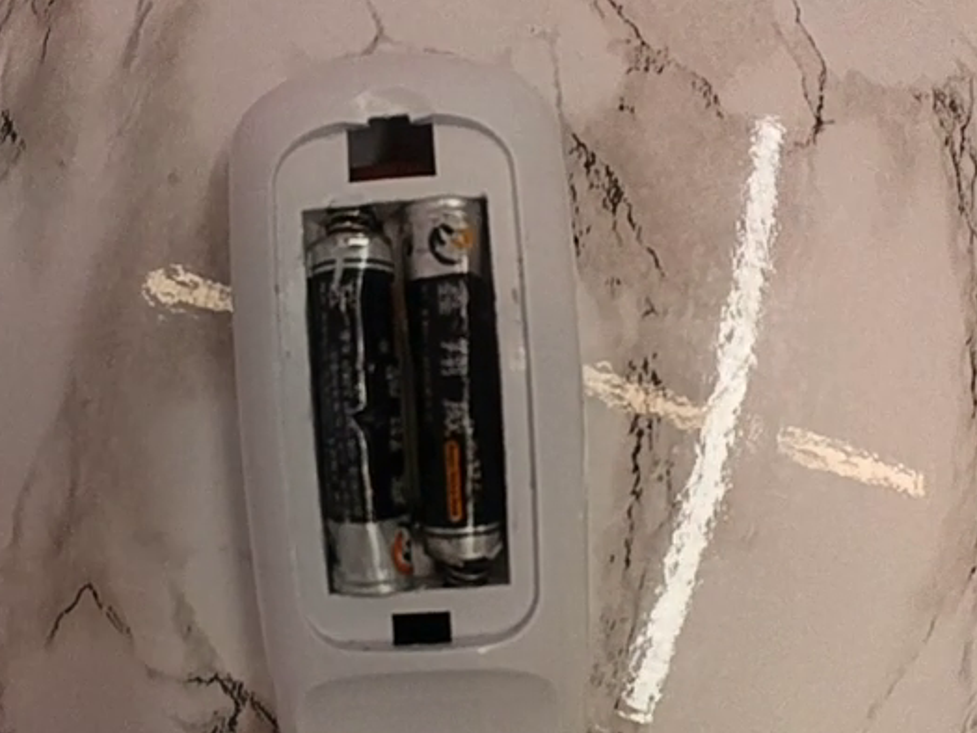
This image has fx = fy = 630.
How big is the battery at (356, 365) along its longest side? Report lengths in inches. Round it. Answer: 2 in
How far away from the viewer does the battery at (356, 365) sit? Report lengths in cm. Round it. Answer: 7 cm
